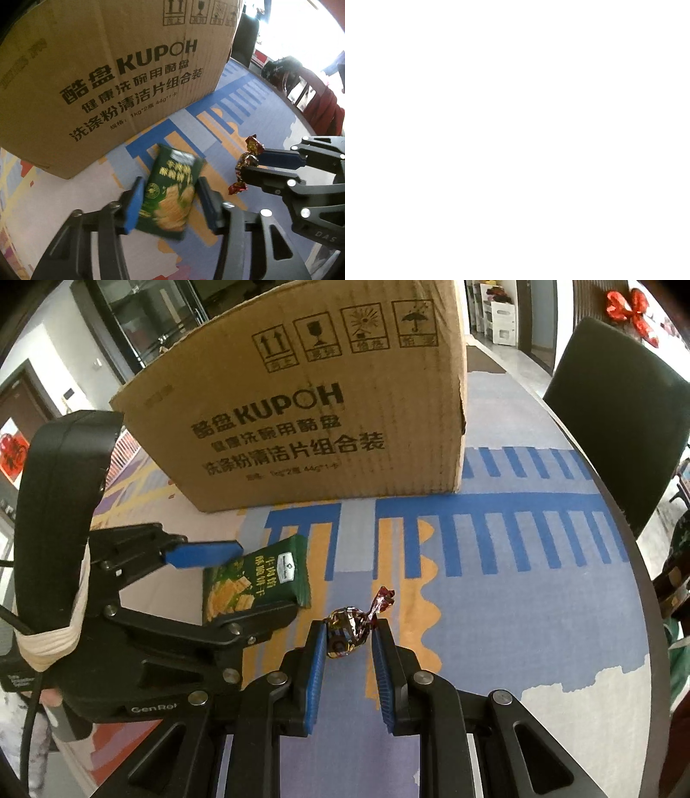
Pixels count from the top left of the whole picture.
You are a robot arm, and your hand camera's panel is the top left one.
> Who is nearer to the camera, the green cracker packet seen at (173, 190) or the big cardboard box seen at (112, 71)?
big cardboard box
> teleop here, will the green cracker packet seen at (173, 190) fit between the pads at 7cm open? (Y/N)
Y
